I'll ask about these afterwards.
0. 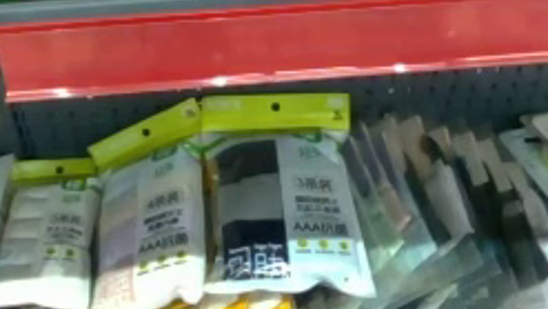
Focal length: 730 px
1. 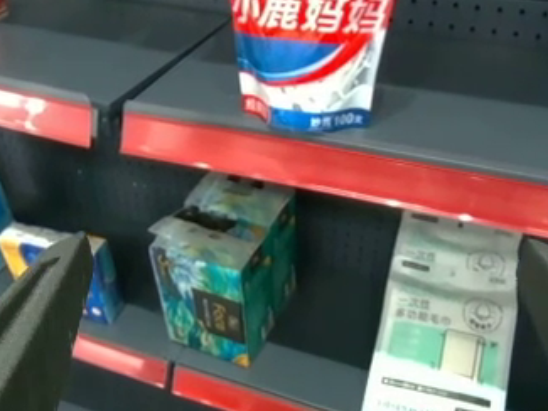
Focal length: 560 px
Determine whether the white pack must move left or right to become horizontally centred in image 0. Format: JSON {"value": "right"}
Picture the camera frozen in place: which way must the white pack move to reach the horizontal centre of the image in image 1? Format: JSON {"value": "left"}
